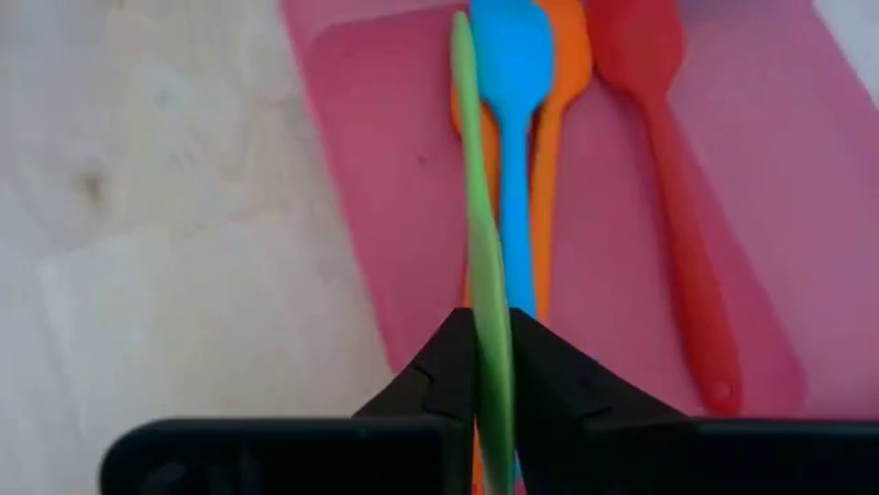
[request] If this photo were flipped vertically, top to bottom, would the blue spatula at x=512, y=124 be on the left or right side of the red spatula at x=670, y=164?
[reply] Left.
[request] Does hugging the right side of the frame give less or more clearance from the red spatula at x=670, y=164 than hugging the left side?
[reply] Less.
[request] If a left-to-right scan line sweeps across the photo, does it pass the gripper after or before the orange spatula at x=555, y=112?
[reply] Before.
